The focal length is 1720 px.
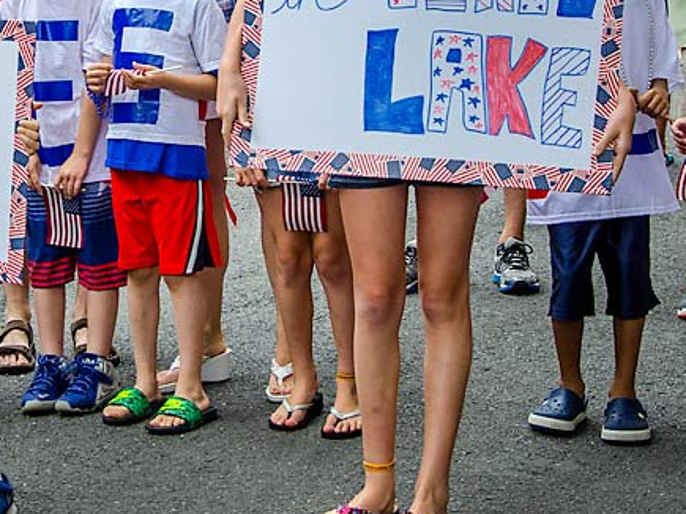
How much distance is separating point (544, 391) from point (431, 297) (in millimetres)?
1736

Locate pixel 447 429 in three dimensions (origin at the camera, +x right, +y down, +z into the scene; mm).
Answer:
(276, 459, 4629)

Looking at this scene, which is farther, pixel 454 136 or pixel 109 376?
pixel 109 376

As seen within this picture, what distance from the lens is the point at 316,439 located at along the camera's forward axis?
5.65m

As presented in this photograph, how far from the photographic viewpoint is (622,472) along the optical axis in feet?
17.4

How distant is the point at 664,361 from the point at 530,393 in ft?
2.30

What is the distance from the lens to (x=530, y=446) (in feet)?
18.3

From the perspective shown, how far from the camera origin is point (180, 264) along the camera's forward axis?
18.6 feet

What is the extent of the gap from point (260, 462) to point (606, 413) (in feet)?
3.81

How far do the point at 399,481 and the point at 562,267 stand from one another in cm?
94

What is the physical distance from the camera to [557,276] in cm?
566

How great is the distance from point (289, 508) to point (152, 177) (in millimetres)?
1345

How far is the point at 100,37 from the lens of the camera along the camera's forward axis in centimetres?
572

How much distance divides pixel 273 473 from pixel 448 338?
3.06 ft

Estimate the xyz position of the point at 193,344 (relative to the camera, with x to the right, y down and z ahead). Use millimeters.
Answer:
(-504, 294, 5797)

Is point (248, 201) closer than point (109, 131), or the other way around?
point (109, 131)

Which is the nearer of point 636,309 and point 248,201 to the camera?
point 636,309

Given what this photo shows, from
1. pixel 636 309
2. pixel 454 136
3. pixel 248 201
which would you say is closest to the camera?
pixel 454 136

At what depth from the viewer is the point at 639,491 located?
512 centimetres

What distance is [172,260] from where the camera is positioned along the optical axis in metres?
5.68

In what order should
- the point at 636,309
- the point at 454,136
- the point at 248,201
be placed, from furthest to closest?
the point at 248,201
the point at 636,309
the point at 454,136

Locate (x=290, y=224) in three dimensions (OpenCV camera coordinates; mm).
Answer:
(-169, -105, 5581)

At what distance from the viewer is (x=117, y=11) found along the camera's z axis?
5.65 metres
